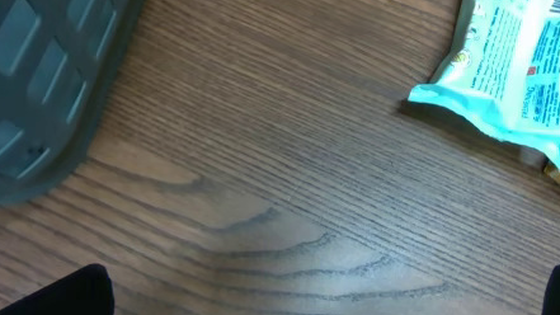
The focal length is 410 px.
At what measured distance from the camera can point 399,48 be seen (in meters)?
0.240

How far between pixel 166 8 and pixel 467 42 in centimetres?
17.2

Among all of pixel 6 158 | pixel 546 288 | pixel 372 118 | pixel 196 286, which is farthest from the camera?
pixel 372 118

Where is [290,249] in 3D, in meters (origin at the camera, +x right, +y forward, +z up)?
(0.006, 0.205, -0.045)

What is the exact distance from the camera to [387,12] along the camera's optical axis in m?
0.248

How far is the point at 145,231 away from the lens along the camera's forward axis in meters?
0.208

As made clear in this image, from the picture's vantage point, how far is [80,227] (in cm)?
20.8

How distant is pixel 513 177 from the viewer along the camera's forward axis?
21.5 cm

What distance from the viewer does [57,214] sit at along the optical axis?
21.0cm

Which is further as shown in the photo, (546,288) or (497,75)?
(497,75)

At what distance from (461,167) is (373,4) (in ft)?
0.372

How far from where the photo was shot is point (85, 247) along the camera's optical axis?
0.206 metres

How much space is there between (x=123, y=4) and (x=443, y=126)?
175 mm

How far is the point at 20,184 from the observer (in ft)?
0.561

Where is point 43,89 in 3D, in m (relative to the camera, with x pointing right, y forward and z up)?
(-0.082, 0.152, 0.024)

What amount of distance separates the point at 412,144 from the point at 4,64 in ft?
0.592

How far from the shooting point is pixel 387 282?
0.655 feet

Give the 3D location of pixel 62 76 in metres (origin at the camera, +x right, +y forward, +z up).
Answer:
(-0.081, 0.161, 0.030)

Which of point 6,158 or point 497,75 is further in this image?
point 497,75

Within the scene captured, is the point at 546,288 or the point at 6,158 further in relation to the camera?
the point at 6,158

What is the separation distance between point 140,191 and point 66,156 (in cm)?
3.6

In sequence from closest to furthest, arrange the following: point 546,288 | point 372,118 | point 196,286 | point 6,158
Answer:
point 546,288 → point 6,158 → point 196,286 → point 372,118

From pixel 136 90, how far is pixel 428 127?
0.161 m
